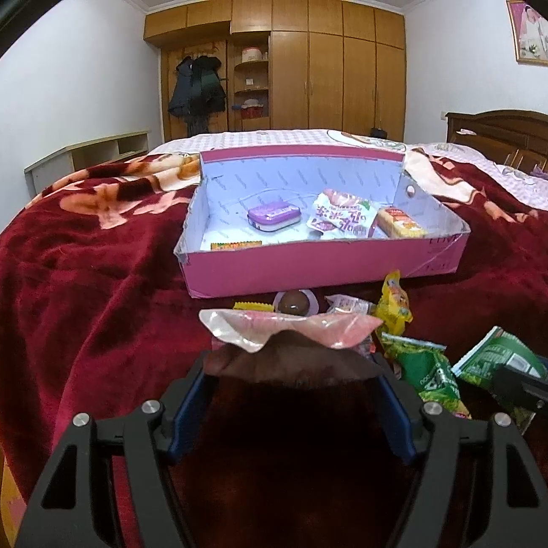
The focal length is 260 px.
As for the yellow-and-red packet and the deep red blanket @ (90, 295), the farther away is the yellow-and-red packet.
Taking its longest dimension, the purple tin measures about 6.1 centimetres.
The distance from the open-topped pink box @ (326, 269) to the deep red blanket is 21.4 centimetres.
